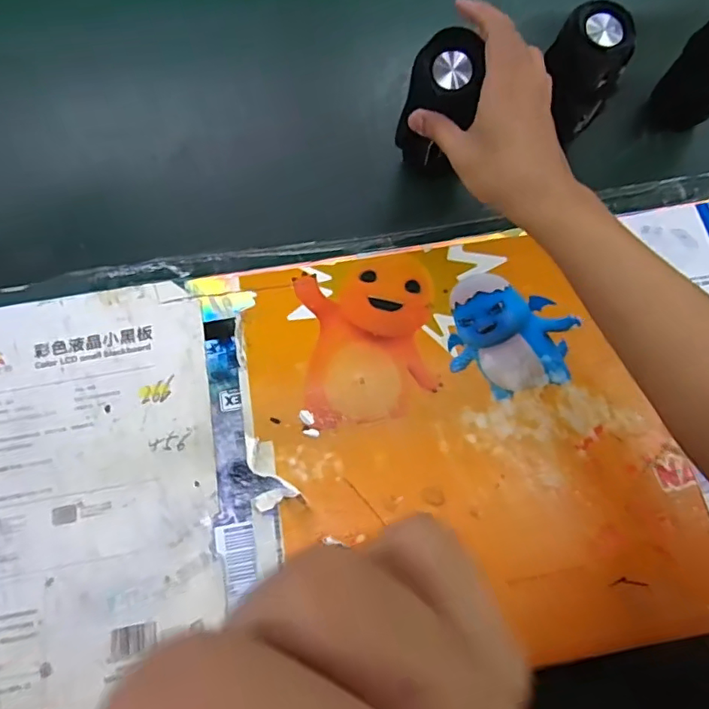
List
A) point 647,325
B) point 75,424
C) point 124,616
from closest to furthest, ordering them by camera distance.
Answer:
1. point 647,325
2. point 124,616
3. point 75,424

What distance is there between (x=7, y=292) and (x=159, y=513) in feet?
0.866

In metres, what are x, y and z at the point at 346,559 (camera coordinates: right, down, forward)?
(-0.001, 0.028, 0.074)

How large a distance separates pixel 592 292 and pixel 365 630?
380mm

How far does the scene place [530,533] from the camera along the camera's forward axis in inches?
17.62

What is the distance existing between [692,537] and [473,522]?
180mm

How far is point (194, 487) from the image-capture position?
46.0 centimetres

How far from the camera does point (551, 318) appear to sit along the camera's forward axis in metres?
0.509

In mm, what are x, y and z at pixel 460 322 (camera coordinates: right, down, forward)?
(101, -31, 508)

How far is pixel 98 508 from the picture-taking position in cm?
45.5

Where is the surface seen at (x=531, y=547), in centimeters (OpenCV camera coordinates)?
(14.4, 15.7, 44.4)

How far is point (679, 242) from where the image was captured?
1.744 ft

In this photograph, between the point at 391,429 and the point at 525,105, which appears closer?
the point at 525,105

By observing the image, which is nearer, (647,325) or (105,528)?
(647,325)

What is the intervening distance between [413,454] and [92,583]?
0.925ft

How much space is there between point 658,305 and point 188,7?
0.876 m

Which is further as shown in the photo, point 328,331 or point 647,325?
point 328,331

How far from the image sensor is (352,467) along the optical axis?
1.529 feet

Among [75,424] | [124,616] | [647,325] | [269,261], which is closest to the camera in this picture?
[647,325]

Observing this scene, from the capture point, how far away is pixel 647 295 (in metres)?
0.371

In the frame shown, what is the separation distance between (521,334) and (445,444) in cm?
12.8

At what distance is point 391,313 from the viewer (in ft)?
1.668

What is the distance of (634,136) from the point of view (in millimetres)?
618
